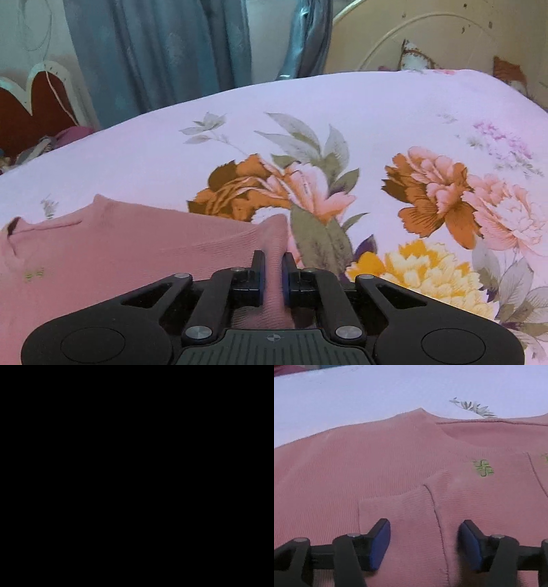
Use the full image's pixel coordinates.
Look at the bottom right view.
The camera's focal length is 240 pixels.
**Question:** Check whether the distance from the camera to pixel (519, 423) exceeds 100 millimetres. True or false?
**Answer:** True

**Question:** What distance separates the floral bedsheet seen at (366, 391) from pixel (499, 403)?
**Answer:** 180 millimetres

**Question:** Can you tell how far the floral bedsheet seen at (366, 391) is from the camera?
**Answer:** 318 millimetres

**Question:** Depth comparison between pixel (418, 373) and pixel (409, 546): which is farther?
**Answer:** Pixel (418, 373)

**Question:** the depth at pixel (499, 403)?
**Answer:** 289 millimetres

**Question:** Camera-to-pixel (314, 532) range?
**Answer:** 152 millimetres

**Question:** Is the separation between pixel (375, 374) and the camera under 200 millimetres? True or false?
**Answer:** False

